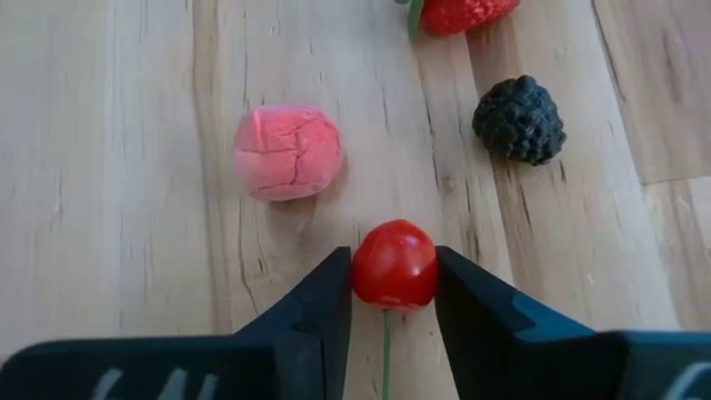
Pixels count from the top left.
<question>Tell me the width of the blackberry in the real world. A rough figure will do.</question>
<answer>Somewhere near 0.03 m.</answer>
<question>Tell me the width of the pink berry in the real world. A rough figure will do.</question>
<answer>Somewhere near 0.03 m.</answer>
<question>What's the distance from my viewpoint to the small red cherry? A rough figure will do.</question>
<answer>0.09 m, roughly.</answer>
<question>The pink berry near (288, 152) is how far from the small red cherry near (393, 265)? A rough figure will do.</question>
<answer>Around 0.04 m.</answer>
